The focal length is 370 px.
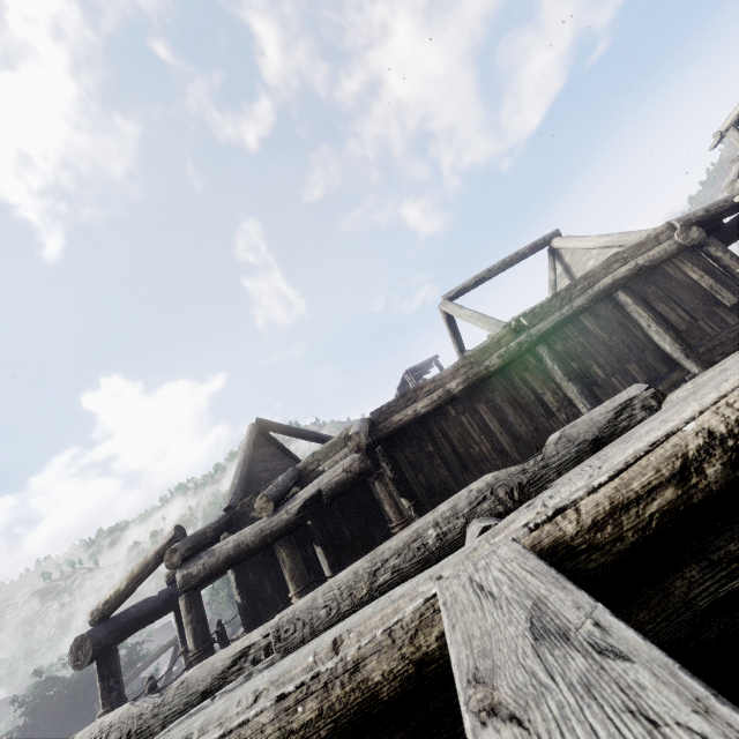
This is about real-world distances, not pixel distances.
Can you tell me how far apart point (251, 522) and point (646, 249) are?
479 inches

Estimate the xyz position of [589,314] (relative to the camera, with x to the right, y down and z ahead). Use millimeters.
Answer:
(5483, -1367, 9211)

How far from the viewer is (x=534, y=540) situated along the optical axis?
1526mm

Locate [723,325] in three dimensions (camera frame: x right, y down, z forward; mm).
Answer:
(8216, -1032, 8578)

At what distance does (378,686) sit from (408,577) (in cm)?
213

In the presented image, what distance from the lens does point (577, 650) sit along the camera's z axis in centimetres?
74

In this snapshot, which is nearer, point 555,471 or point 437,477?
point 555,471

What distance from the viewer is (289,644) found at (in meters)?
3.44

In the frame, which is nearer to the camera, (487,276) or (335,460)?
(335,460)

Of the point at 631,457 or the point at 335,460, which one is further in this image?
the point at 335,460

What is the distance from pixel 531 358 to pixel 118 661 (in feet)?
37.2

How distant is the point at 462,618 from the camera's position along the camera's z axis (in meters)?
1.17

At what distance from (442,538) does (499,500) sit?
65 cm

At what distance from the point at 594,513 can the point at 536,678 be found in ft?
3.12

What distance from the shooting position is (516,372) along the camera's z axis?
9.27 meters

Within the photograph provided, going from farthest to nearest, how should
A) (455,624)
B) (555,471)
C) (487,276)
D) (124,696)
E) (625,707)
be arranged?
(487,276), (124,696), (555,471), (455,624), (625,707)

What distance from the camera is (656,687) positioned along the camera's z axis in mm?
573

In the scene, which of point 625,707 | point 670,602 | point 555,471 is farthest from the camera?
point 555,471

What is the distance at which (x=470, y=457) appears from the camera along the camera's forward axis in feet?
29.4

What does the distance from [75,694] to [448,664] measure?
44433mm

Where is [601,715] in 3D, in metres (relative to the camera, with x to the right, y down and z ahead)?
(0.37, 0.55, 0.59)

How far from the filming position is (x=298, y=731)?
4.73ft

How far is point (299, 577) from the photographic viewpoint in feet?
22.8
